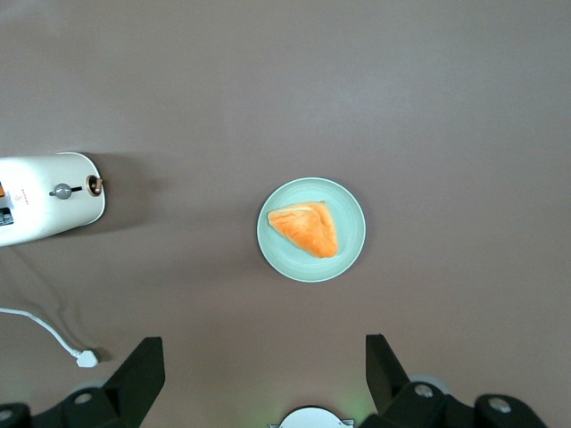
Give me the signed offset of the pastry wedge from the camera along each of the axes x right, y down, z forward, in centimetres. 3.0, 1.5, 61.2
